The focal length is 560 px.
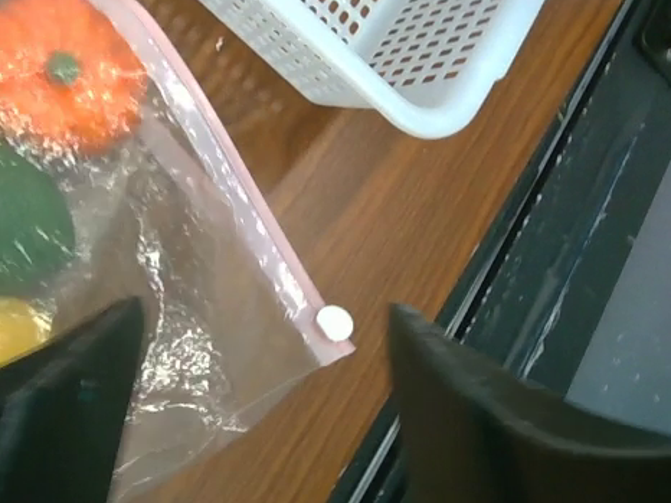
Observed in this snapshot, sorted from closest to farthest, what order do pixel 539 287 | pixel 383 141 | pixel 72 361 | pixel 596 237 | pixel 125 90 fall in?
pixel 72 361 < pixel 125 90 < pixel 383 141 < pixel 539 287 < pixel 596 237

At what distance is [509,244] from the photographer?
0.435 metres

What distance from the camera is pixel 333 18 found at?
1.158ft

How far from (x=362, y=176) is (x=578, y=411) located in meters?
0.291

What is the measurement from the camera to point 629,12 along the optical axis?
0.530 m

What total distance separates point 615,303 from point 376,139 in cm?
26.6

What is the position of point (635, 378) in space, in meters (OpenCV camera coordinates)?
(0.255, 0.107, 0.501)

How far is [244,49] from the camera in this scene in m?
0.326

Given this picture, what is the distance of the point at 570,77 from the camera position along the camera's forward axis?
0.484m

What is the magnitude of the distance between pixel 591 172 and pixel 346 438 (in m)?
0.307

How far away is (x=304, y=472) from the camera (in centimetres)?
33.9

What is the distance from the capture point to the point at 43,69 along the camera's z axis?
0.219 meters

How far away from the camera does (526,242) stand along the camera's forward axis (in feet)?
1.446

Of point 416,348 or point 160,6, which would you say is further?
point 160,6

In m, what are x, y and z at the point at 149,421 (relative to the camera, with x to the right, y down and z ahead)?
(-0.096, 0.087, 0.286)

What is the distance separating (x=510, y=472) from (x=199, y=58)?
0.968 feet

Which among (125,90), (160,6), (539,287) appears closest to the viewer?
(125,90)

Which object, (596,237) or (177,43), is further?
(596,237)

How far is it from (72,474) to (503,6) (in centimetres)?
28.3

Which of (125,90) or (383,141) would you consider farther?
(383,141)

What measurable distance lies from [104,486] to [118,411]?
1.5cm

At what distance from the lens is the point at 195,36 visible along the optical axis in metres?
0.311

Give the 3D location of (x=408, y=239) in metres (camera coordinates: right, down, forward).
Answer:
(0.049, -0.008, 0.385)
